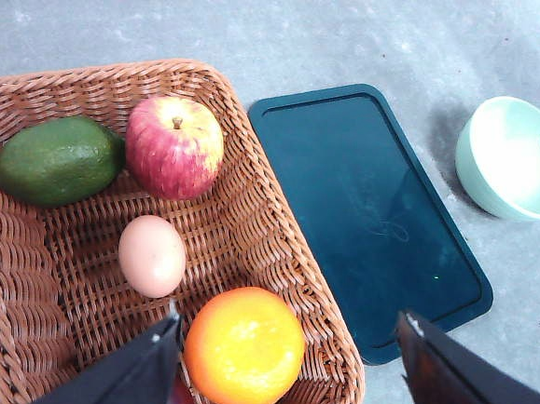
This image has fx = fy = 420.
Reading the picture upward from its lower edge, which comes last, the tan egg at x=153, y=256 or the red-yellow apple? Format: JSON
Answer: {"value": "the red-yellow apple"}
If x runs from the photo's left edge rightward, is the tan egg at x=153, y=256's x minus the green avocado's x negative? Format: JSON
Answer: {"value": "no"}
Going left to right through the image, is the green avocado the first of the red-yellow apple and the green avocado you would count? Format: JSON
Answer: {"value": "yes"}
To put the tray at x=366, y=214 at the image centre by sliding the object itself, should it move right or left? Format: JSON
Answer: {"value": "left"}
